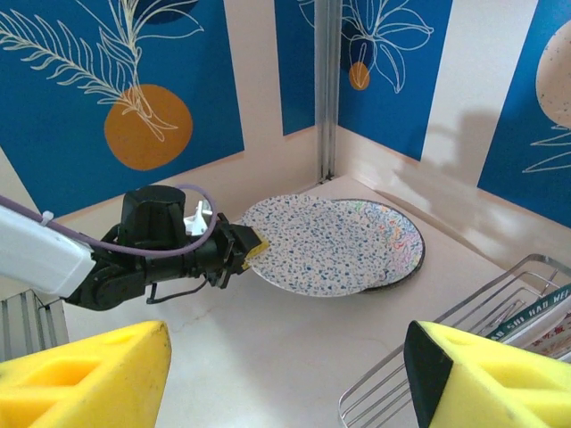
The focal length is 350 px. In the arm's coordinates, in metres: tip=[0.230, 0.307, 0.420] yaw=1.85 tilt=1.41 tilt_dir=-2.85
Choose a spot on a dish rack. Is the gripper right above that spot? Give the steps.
Dish rack: at (377, 401)
Going straight down, the gripper lands: below the picture
Error right in the picture ≈ 0.105 m
Error up in the picture ≈ 0.174 m
Picture right, in the arm's axes = (cos(yaw), sin(yaw)) = (cos(1.85), sin(1.85)) = (-0.276, 0.961)
Picture up, in the arm's axes = (-sin(yaw), cos(yaw)) = (-0.961, -0.276)
Move = error right * picture right + error up * picture up = 0.105 * (-0.276, 0.961) + 0.174 * (-0.961, -0.276) = (-0.196, 0.053) m
New position = tip + move = (0.230, 0.307) + (-0.196, 0.053) = (0.034, 0.360) m
Length of the move = sqrt((-0.196)^2 + 0.053^2) = 0.203 m
Lined up (within 0.02 m)? 0.203 >= 0.02, so no
